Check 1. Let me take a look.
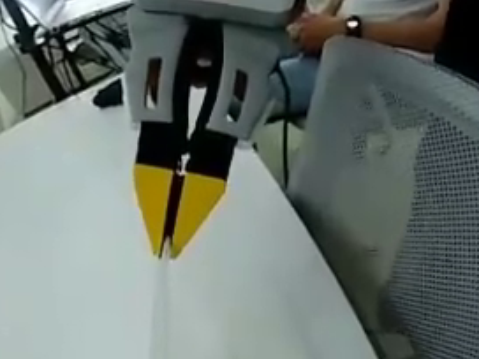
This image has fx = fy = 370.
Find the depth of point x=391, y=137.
About 28.4 centimetres.
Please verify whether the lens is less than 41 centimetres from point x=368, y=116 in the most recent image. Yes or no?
Yes.
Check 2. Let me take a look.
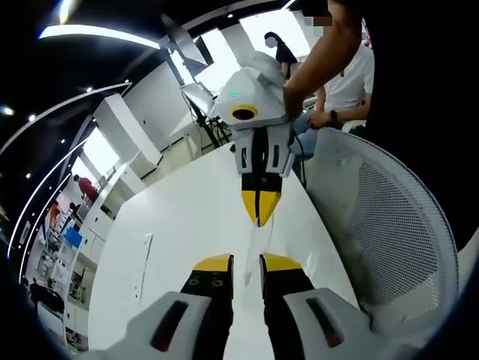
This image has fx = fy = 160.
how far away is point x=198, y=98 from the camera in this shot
About 84.1 centimetres.
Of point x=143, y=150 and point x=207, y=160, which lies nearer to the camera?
Point x=207, y=160.
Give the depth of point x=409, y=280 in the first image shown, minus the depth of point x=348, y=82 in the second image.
-36.2 centimetres.
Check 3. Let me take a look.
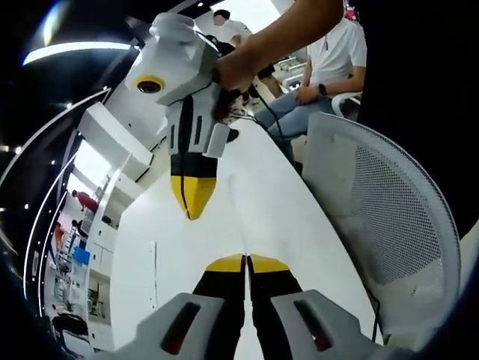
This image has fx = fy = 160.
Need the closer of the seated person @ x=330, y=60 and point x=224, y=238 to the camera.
Point x=224, y=238.
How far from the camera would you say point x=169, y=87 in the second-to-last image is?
About 372.3 centimetres.
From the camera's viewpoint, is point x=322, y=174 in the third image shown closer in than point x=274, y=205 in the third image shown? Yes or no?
Yes.
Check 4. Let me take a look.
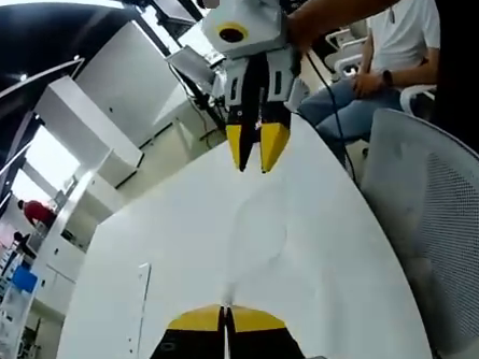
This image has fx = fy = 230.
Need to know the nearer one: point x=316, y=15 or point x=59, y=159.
Point x=316, y=15.
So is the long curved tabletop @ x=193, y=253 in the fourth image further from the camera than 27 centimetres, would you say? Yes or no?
Yes.
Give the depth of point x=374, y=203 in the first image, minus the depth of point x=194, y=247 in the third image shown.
-12.5 centimetres.
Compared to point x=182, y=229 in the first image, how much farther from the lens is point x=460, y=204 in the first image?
About 4.8 centimetres.
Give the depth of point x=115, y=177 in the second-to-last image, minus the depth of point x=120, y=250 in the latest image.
199.4 centimetres.
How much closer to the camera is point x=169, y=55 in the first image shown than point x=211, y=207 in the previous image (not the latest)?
31.6 centimetres.
